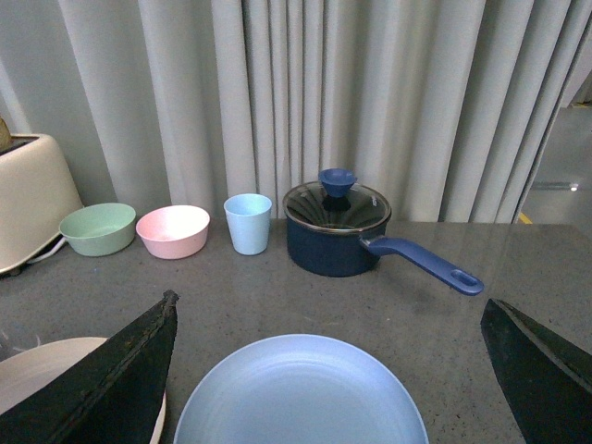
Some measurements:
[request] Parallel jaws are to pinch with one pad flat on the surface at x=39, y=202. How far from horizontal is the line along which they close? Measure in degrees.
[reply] 4 degrees.
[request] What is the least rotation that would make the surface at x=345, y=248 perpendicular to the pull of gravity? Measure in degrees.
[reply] 86 degrees.
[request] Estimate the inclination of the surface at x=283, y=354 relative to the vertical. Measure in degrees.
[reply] 52 degrees.
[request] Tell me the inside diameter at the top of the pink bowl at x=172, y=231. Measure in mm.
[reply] 111 mm.
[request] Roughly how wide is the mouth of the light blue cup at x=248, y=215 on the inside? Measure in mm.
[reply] 80 mm.
